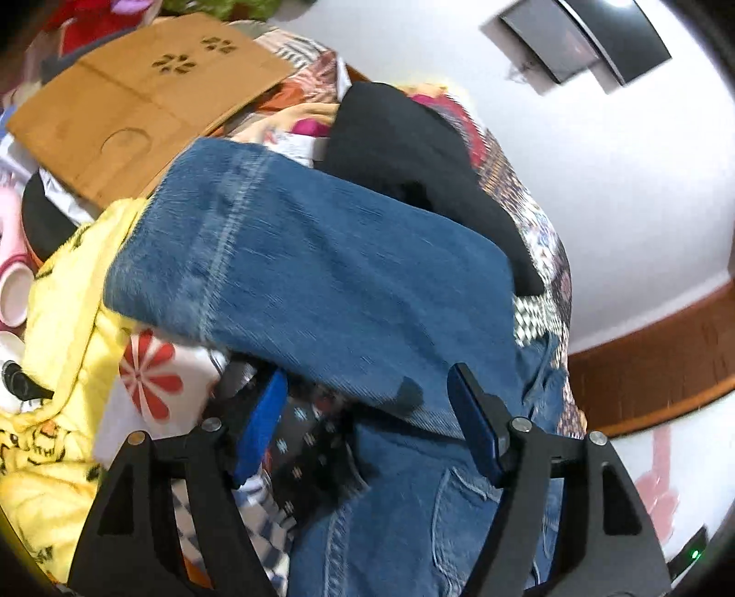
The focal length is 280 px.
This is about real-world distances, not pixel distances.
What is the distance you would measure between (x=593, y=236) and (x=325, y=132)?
1670 millimetres

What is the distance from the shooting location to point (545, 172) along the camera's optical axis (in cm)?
114.4

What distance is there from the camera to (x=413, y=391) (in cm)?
12.6

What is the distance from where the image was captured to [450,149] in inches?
11.68

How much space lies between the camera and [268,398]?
3.62 inches

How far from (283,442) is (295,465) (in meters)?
0.015

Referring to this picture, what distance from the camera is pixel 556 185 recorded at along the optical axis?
1.165m

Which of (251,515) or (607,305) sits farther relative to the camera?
(607,305)

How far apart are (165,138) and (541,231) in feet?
2.539

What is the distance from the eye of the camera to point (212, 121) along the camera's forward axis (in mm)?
277

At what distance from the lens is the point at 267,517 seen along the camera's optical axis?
105mm

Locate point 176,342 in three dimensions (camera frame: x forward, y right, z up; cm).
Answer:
(11.0, -9.1, -2.1)

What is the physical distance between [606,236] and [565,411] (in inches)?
53.69

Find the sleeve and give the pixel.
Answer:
(293, 257)

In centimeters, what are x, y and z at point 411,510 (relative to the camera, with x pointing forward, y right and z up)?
(13.6, 2.7, -13.1)

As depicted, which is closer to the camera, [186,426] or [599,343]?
[186,426]

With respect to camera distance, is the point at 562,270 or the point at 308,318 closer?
the point at 308,318

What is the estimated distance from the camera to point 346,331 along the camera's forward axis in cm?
12.2
